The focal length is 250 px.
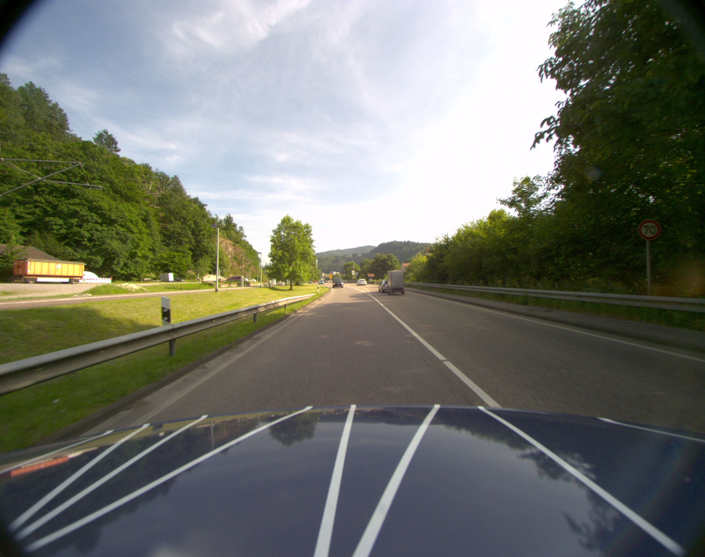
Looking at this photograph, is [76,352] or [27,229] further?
[27,229]

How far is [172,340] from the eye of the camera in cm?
470

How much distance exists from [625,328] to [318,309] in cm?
1213

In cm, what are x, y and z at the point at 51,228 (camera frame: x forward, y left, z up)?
(4793, 5861, 1013)

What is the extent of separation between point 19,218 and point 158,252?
27.1 metres

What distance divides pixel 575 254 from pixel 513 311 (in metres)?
4.45

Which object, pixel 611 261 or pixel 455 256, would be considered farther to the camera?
pixel 455 256

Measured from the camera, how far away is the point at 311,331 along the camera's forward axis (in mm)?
8245

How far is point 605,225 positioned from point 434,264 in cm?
1702

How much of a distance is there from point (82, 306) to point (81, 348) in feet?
12.4

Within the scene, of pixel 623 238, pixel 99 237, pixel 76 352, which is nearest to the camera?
pixel 76 352

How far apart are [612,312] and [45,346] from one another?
1448cm

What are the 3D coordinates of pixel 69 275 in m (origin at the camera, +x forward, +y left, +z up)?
(40.23, 46.22, 0.96)

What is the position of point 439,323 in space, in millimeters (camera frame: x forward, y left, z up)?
(8861, -3065, -1504)

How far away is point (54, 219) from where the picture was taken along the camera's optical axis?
48.1m

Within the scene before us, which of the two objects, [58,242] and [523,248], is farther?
[58,242]

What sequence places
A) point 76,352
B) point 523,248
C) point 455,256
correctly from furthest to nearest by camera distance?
1. point 455,256
2. point 523,248
3. point 76,352

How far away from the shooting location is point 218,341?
666 centimetres

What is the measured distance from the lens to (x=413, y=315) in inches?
436

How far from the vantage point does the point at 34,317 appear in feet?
19.6

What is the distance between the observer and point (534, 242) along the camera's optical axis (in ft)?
38.9

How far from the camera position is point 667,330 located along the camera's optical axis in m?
6.12

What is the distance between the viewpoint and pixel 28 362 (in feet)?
15.0
